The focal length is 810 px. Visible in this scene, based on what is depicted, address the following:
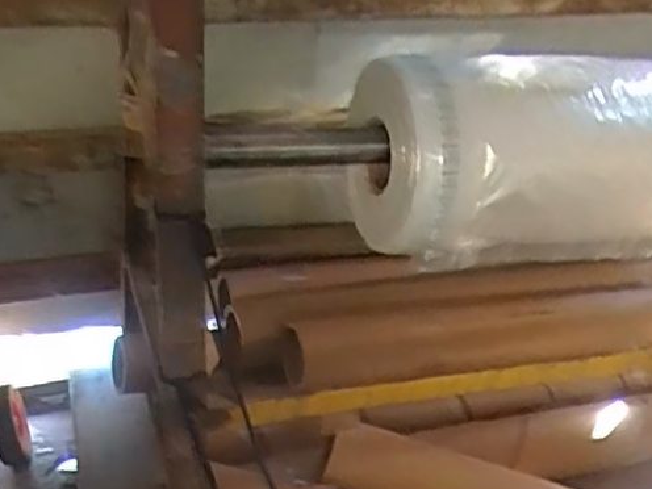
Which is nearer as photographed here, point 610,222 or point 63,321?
point 610,222

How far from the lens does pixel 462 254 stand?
0.998 m

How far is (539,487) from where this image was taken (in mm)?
1043

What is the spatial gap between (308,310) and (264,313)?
66mm

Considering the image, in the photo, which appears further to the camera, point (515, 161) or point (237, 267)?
point (237, 267)

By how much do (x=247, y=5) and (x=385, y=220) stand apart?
325 millimetres

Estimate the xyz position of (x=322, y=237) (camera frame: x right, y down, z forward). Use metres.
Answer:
(-0.005, -0.011, 1.245)

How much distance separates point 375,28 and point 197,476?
2.171ft

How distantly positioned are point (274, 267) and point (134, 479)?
380mm

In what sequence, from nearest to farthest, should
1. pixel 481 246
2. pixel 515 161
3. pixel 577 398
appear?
1. pixel 515 161
2. pixel 481 246
3. pixel 577 398

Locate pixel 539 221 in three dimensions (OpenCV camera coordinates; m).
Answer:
(0.270, -0.029, 1.026)

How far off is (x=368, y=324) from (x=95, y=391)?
0.466 metres

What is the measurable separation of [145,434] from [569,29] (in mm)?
884

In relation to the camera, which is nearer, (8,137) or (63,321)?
(8,137)

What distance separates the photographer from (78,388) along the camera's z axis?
4.202 feet

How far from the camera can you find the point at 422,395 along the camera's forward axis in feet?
2.978

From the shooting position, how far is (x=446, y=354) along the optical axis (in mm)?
1122

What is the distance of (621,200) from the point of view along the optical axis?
104.3cm

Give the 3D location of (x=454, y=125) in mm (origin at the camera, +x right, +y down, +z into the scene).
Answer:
(146, -135, 922)

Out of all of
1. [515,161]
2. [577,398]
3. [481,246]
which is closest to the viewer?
[515,161]

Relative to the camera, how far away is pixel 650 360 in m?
1.055

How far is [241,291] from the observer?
4.245 ft

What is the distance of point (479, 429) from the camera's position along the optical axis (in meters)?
1.151
